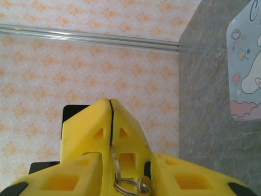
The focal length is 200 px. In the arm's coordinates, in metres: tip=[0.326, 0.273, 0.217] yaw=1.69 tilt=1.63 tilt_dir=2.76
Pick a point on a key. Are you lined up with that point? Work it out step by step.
Key: pixel (117, 166)
Spot straight below the gripper: (127, 161)
Gap right in the picture ≈ -0.004 m
Gap up in the picture ≈ 0.003 m
Picture right, in the arm's axes = (cos(yaw), sin(yaw)) = (cos(1.69), sin(1.69)) = (-0.119, 0.993)
Picture up, in the arm's axes = (-sin(yaw), cos(yaw)) = (-0.993, -0.119)
Move = gap right × picture right + gap up × picture up = -0.004 × (-0.119, 0.993) + 0.003 × (-0.993, -0.119) = (-0.003, -0.004) m
New position = tip + move = (0.326, 0.273) + (-0.003, -0.004) = (0.323, 0.269) m
Distance to move = √((-0.003)² + (-0.004)²) = 0.005 m
Lined up (within 0.02 m)? 0.005 < 0.02, so yes
